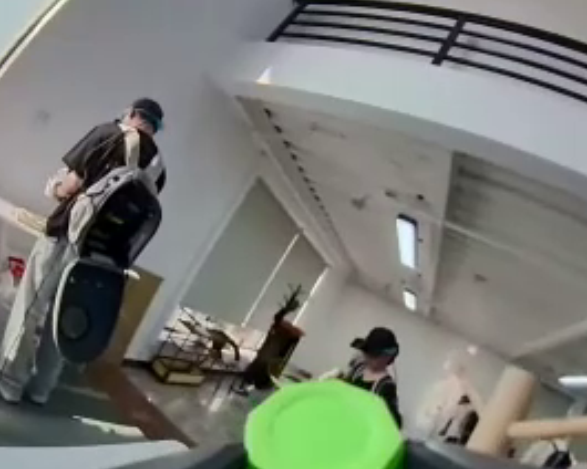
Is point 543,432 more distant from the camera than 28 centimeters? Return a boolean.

False

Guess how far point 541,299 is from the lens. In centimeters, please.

319.9 centimeters.

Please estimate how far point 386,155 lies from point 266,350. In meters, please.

3.371 meters.

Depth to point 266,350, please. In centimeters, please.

479.1 centimeters.

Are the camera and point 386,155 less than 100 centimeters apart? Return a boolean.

False

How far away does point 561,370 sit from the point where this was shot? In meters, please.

4.298 meters.

